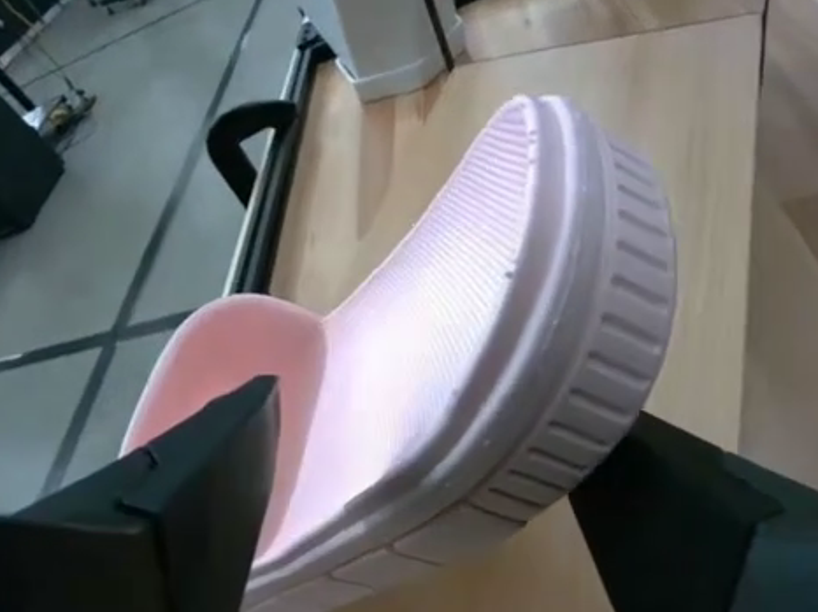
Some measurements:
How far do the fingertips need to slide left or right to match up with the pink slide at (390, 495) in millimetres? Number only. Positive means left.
8

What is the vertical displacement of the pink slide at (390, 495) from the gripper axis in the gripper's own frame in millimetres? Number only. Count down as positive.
4

